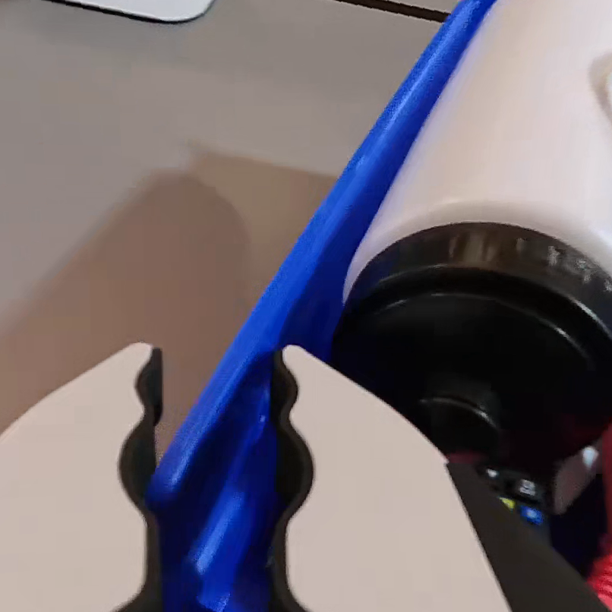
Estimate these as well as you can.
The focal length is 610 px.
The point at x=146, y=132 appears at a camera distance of 36 centimetres.
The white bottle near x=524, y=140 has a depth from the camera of 17 centimetres.
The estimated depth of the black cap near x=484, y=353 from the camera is 14 centimetres.
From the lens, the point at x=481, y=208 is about 15 centimetres away.
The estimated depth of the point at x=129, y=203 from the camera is 31 centimetres.
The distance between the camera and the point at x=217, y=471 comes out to 13 centimetres.
